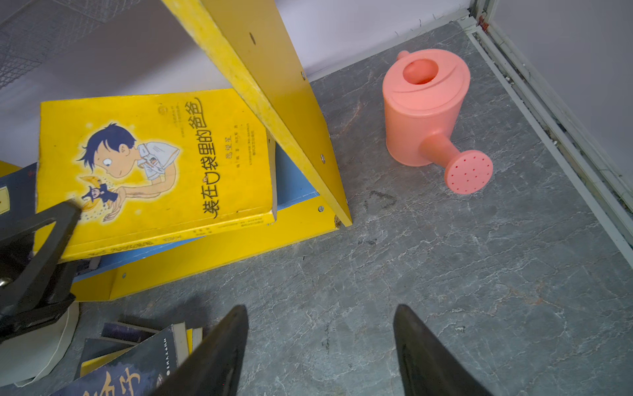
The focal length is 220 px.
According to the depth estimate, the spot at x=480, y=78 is 372 mm from the camera.
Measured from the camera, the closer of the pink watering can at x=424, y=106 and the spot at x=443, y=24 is the pink watering can at x=424, y=106.
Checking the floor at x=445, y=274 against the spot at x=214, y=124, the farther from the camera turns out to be the floor at x=445, y=274.
